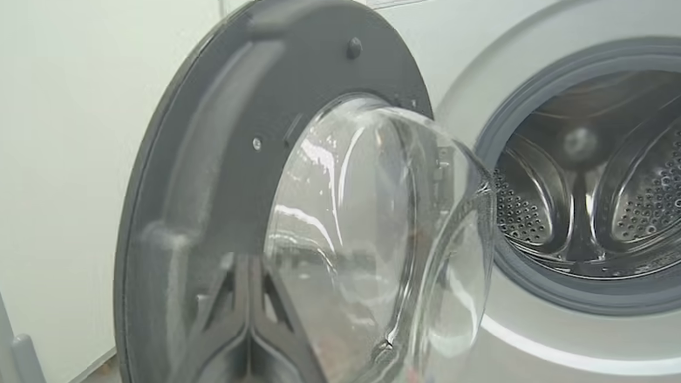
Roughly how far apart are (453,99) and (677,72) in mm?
245

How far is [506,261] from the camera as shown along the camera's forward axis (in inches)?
25.40

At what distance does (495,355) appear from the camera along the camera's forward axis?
673 mm

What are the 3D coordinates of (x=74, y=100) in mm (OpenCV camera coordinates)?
(-424, -150, 634)

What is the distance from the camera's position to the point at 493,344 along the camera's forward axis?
0.670 metres

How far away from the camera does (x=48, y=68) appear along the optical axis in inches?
23.12

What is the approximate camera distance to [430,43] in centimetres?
64.5

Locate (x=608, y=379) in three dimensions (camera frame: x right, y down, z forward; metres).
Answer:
(0.353, 0.251, 0.617)

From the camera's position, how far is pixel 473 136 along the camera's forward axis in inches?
25.73

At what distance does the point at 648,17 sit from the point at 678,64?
0.066 meters

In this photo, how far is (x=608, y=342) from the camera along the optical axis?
0.621 m

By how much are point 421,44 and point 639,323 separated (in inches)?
18.23

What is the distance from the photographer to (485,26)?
620mm

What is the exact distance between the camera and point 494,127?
64.6cm

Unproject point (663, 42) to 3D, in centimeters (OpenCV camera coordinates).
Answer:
(36.4, -16.9, 56.3)

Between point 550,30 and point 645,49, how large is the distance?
0.340 feet

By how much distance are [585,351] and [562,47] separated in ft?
1.320

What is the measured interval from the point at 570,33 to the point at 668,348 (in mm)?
417
